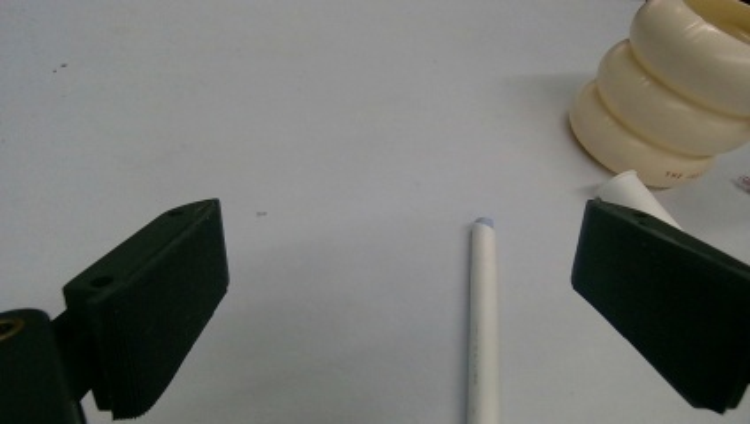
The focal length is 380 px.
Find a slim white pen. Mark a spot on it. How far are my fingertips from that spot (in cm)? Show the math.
Where the fingertips would meet: pixel (409, 234), depth ≈ 11.2 cm
Slim white pen: pixel (483, 405), depth ≈ 15.3 cm
Forward = object depth - fingertip depth = 15.3 - 11.2 = 4.1 cm
Right of the fingertips ≈ 3.4 cm
Down from the fingertips ≈ 7.2 cm
Distance = sqrt(forward^2 + right^2 + down^2) = sqrt(4.1^2 + 3.4^2 + 7.2^2) = 9.0 cm
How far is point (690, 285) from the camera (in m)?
0.070
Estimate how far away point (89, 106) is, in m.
0.207
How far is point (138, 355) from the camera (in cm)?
6.3
